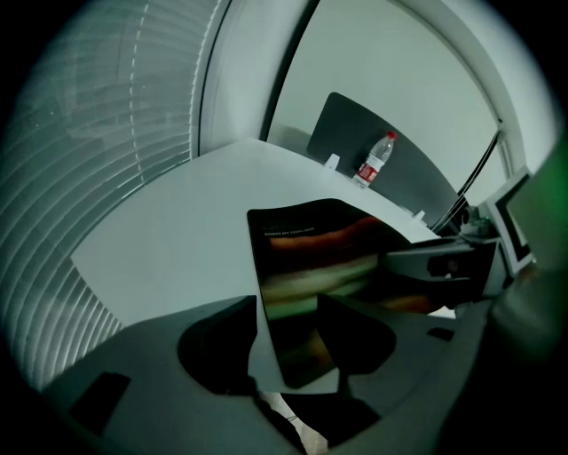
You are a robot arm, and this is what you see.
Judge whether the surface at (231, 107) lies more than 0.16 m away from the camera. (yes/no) yes
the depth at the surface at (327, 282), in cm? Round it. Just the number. 14
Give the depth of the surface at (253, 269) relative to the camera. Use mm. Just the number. 136
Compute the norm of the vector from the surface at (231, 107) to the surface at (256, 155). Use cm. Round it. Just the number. 17
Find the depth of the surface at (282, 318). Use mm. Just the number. 108
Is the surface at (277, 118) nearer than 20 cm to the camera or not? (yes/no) no
